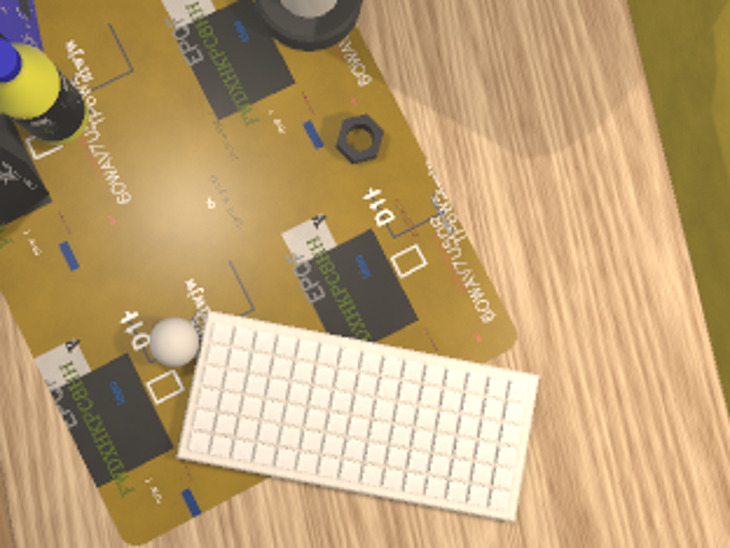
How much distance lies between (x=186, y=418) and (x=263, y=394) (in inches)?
2.76

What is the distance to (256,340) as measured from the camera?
0.779 meters

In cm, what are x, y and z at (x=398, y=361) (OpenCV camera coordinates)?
(3.0, 7.8, 78.8)

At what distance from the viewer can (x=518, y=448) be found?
794 mm

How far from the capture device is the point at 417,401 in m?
0.790

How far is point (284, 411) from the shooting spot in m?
0.780

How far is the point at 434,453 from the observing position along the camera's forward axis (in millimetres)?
788

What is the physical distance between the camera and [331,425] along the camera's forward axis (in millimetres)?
780

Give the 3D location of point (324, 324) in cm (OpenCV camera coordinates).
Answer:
(-3.7, 4.6, 80.2)

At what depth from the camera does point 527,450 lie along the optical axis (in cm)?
80.9

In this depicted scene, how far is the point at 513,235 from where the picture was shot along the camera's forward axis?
821 mm

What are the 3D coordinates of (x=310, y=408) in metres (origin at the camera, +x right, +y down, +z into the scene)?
(-0.048, 0.118, 0.779)

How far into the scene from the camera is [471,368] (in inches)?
31.31
